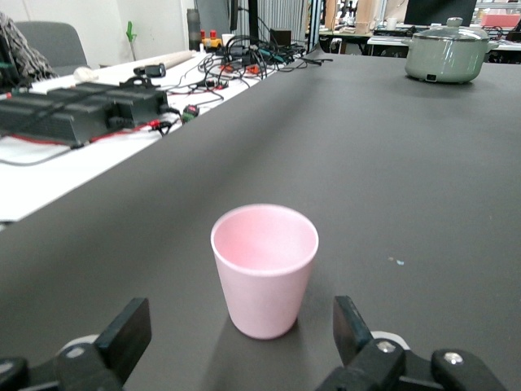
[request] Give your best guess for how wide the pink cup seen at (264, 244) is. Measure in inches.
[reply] approximately 2.6 in
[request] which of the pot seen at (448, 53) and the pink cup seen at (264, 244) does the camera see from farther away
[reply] the pot
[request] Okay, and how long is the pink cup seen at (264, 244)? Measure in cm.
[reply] approximately 9.9 cm
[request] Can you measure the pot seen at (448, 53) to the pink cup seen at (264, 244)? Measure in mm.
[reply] approximately 1073 mm
